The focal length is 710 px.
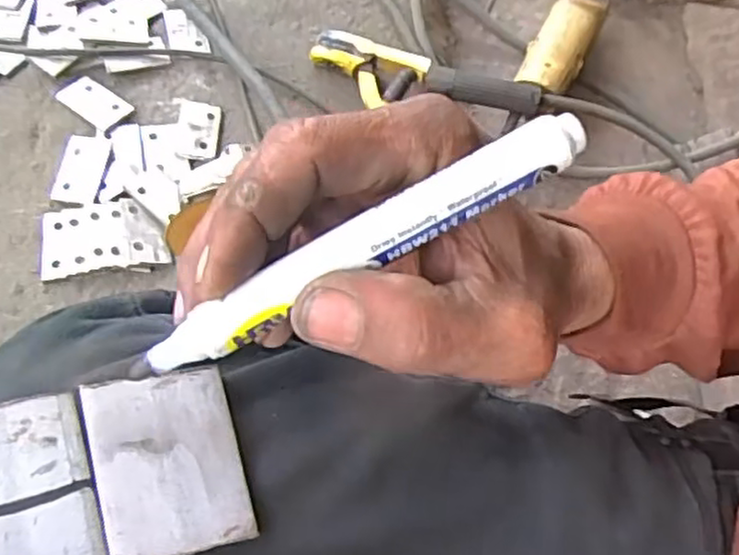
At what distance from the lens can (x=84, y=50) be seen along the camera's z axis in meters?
0.71

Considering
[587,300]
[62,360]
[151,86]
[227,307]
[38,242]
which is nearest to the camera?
[227,307]

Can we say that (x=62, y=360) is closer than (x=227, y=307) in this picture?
No

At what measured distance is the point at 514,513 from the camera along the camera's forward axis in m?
0.24

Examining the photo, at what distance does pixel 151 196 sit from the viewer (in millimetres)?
655

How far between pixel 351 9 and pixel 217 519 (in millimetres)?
742

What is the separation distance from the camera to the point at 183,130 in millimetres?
704

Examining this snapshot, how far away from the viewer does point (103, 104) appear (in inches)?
27.70

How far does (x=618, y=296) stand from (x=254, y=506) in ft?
0.46

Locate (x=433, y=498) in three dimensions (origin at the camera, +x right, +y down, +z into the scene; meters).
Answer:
(0.021, 0.072, 0.231)

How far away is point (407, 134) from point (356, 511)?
0.11 metres

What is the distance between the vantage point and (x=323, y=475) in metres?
0.22

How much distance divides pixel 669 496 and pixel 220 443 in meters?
0.18

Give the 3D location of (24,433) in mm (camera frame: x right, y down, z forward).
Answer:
(-92, 41, 189)

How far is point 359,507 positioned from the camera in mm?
219

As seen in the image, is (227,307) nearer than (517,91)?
Yes

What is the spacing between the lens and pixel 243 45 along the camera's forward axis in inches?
30.34

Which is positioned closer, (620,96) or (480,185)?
(480,185)

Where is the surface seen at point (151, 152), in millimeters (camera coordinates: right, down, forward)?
(-209, -119, 681)

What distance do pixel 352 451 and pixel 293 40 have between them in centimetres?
65.1

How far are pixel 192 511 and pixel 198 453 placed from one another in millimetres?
16

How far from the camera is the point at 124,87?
71.9 cm

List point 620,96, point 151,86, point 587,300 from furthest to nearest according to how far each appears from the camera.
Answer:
1. point 620,96
2. point 151,86
3. point 587,300
